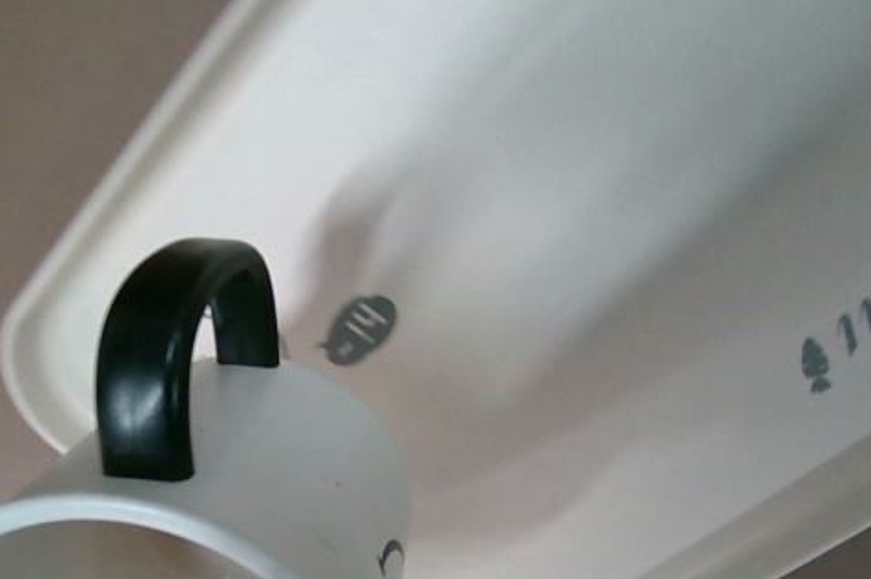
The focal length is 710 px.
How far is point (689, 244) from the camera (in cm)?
18.8
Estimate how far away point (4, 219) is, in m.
0.219
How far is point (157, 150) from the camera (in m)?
0.200
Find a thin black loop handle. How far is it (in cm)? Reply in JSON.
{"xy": [190, 275], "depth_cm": 12.5}
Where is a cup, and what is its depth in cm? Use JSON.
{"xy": [217, 534], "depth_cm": 11.4}
